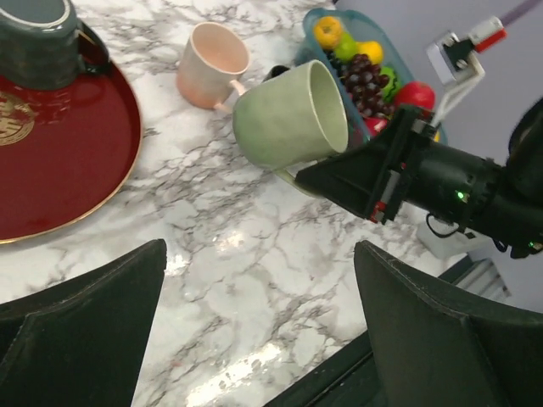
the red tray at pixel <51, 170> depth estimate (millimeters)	369
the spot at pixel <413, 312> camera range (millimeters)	87
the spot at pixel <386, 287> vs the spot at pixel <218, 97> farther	spot at pixel <218, 97>
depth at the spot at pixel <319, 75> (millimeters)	320
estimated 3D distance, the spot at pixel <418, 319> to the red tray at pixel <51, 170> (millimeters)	410
